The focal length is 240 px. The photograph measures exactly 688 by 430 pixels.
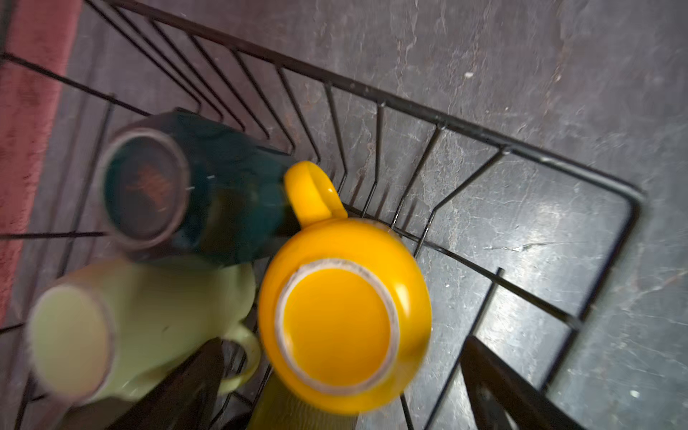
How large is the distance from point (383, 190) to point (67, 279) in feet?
0.675

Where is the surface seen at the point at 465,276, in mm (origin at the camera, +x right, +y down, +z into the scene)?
(104, 50, 203)

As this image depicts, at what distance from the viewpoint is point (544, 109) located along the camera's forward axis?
19.1 centimetres

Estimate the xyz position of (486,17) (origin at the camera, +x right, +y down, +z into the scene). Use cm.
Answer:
(11.9, -15.1, 19.8)

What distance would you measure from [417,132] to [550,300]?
165 millimetres

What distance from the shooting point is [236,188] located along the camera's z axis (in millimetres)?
111

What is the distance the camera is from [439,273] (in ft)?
0.680

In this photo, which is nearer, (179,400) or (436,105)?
(179,400)

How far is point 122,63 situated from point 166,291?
0.926ft

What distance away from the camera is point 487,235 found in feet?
0.654

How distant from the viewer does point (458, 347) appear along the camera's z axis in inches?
8.06

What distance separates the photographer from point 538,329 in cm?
19.2

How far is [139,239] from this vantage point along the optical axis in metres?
0.099

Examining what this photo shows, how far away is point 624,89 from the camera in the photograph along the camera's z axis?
180 mm

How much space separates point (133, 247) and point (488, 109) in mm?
248

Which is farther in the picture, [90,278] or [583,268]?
[583,268]

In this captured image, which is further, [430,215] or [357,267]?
[430,215]
